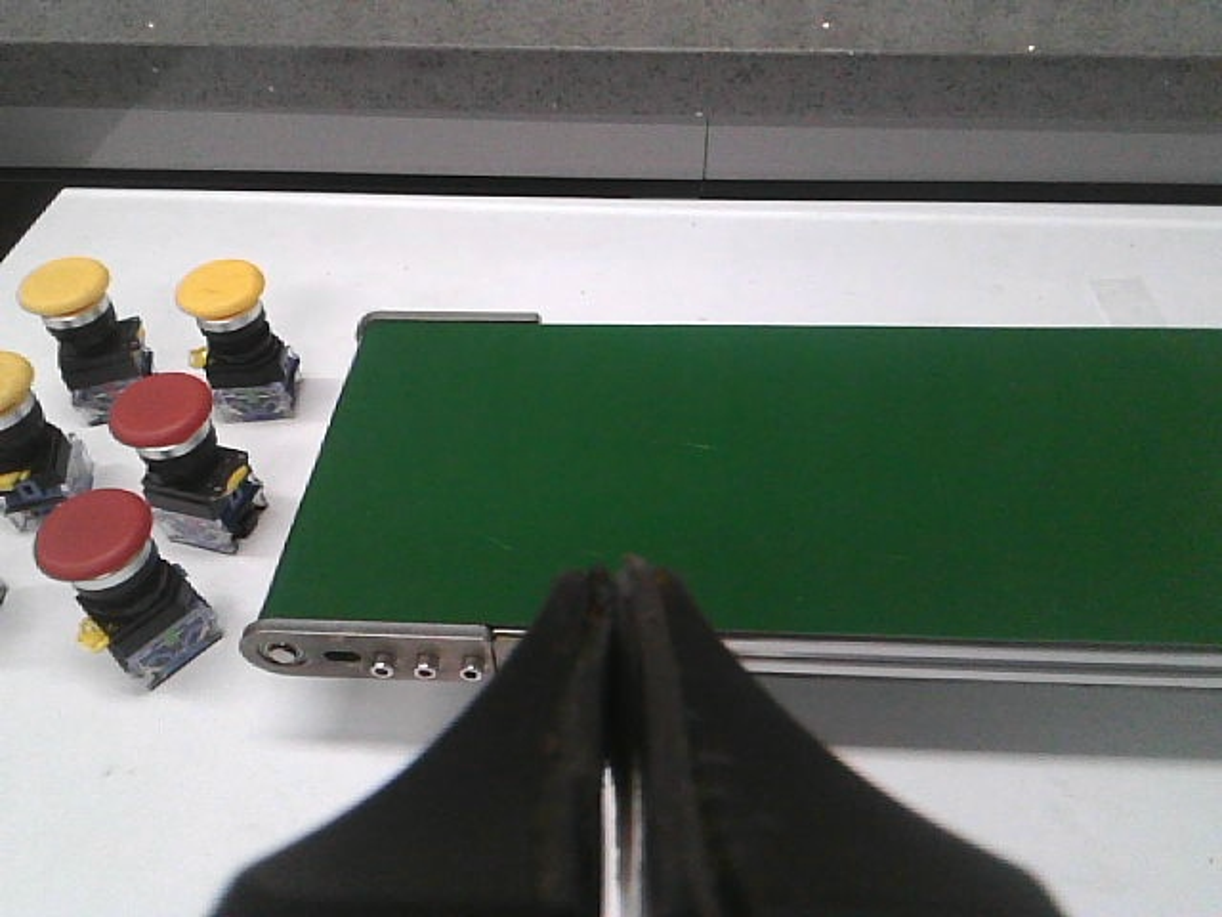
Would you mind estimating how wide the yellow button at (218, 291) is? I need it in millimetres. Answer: 37mm
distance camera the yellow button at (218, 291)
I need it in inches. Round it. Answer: 16in
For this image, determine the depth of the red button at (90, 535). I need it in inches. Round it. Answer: 13in
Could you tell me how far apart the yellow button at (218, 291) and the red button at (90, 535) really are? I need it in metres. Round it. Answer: 0.13m
